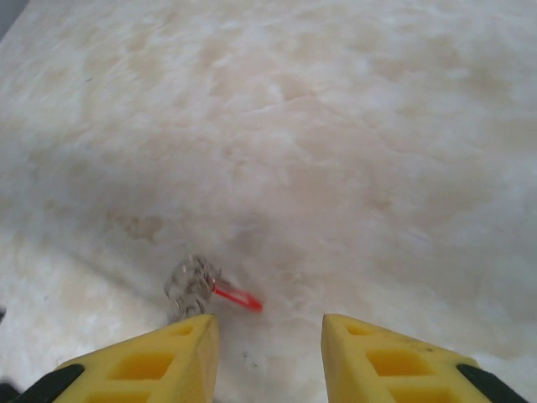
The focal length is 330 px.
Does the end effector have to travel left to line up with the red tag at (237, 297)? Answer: yes
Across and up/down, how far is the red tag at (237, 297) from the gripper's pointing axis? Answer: left 2.5 centimeters, then down 10.8 centimeters
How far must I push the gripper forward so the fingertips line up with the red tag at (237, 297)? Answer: 13.6 centimeters
